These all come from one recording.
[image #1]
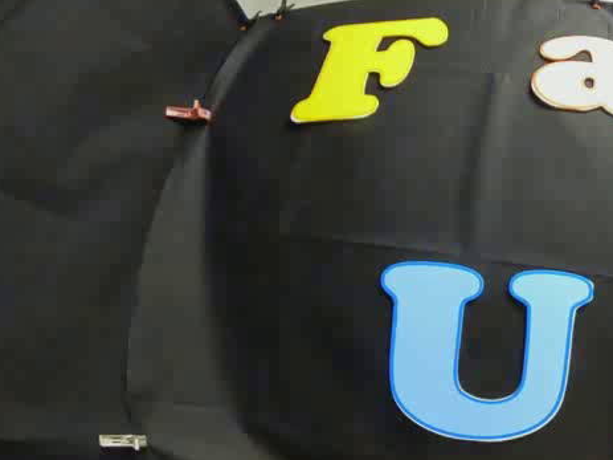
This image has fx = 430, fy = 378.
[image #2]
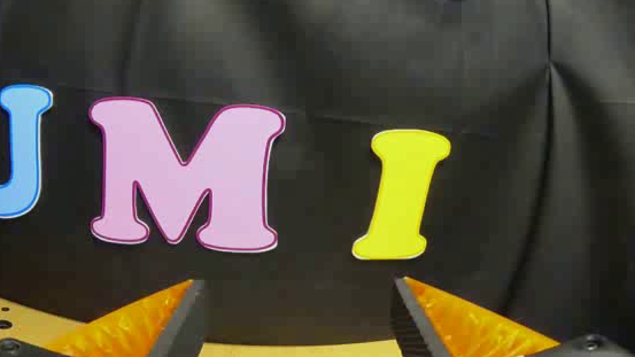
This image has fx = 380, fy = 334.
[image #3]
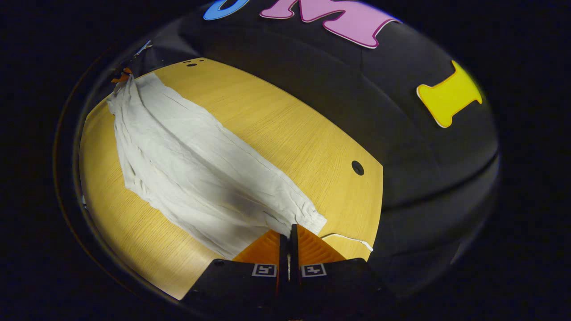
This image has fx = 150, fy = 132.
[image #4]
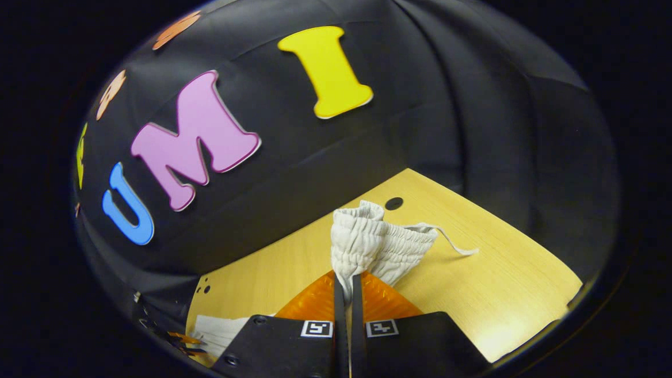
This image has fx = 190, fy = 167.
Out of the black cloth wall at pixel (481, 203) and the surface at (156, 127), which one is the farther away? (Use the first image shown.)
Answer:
The surface at (156, 127).
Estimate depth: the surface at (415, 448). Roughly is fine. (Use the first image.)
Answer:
590 mm.
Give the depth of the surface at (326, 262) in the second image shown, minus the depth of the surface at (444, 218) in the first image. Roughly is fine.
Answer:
99 mm.
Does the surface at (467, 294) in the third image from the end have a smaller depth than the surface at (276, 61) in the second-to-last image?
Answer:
No.
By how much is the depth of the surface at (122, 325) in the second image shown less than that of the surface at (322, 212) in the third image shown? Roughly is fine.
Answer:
156 mm.
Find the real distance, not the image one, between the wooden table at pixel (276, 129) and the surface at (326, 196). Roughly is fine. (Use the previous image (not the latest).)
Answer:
215 mm.
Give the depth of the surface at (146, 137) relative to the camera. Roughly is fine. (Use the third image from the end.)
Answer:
605 mm.
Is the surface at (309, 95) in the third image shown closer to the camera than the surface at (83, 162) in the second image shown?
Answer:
Yes.
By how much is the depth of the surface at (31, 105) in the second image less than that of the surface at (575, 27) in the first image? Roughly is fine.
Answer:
149 mm.
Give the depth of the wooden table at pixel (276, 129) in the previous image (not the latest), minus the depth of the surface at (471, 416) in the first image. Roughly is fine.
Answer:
-205 mm.
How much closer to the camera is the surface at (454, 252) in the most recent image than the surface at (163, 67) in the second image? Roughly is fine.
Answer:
336 mm.
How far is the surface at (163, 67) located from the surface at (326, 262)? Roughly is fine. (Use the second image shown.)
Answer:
544 mm.
